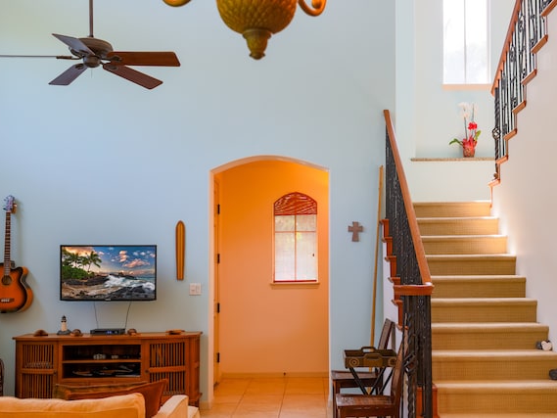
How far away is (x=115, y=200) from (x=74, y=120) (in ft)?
3.05

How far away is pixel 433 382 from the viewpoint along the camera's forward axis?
4838mm

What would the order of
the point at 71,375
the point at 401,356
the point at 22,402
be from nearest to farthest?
the point at 22,402, the point at 401,356, the point at 71,375

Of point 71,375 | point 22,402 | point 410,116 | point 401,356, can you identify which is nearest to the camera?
point 22,402

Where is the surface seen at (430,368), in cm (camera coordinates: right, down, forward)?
(102, 107, 435)

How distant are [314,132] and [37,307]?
11.0 feet

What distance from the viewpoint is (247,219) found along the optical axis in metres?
8.52

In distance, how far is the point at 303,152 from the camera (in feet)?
22.1

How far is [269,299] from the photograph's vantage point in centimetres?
841

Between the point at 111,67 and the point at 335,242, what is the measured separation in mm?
3051

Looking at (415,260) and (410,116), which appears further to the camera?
(410,116)

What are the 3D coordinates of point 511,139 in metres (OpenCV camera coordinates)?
(2.20, -0.66, 6.10)

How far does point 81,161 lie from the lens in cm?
677

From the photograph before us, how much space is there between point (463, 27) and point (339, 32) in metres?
3.16

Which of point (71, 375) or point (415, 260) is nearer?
point (415, 260)

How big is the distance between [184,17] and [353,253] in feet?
9.91

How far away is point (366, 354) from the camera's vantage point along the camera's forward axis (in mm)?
4770

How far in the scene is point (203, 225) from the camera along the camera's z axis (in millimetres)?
6707

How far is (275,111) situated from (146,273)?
2112 mm

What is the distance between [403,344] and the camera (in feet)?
14.9

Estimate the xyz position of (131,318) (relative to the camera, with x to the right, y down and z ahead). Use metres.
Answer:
(-1.49, 1.12, 6.64)

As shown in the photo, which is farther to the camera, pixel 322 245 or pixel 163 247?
pixel 322 245

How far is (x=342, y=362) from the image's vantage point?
21.4 ft
